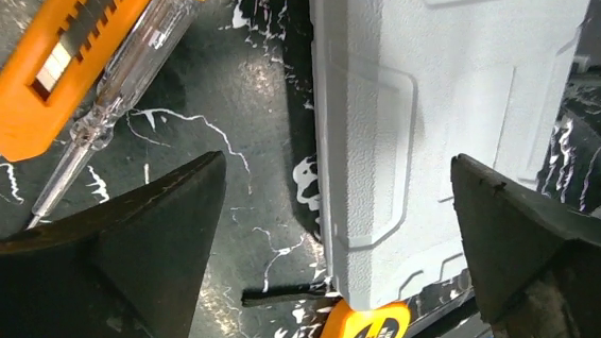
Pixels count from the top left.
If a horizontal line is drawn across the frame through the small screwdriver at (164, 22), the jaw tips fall below it.
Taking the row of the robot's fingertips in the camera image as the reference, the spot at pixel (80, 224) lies below it.
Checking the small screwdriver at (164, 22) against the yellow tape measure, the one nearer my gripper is the small screwdriver.
